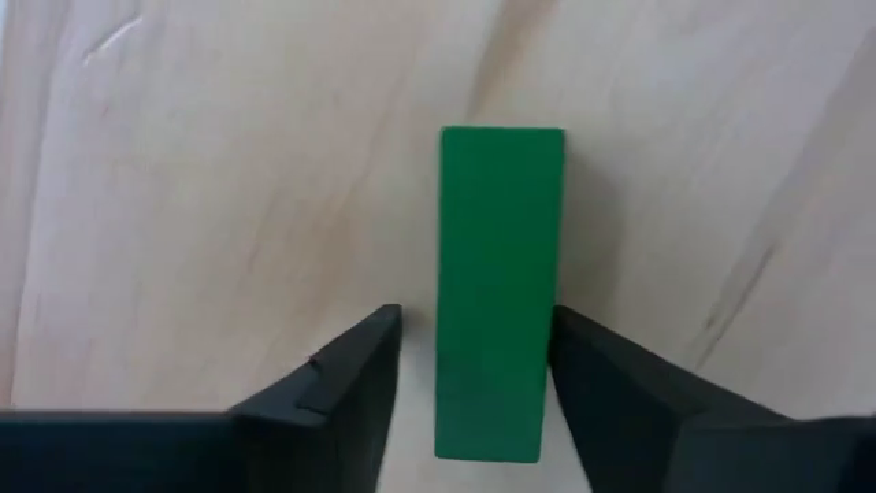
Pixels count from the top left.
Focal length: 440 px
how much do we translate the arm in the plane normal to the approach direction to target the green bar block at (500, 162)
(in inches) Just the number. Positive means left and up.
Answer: 0.0, 1.7
